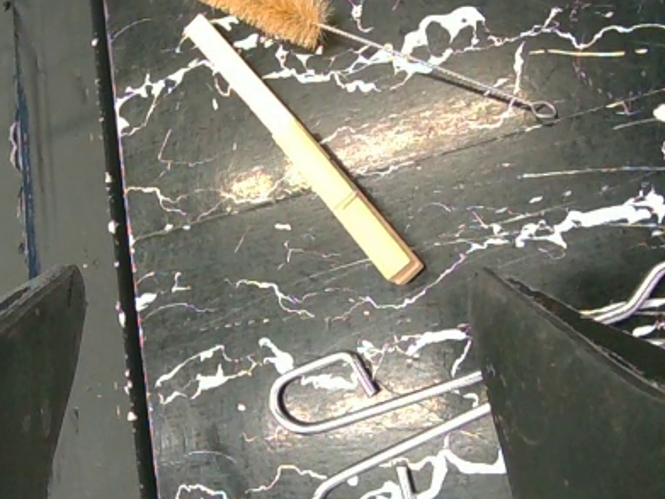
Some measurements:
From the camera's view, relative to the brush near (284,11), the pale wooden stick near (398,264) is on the right.
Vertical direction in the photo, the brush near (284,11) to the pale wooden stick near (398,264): down.
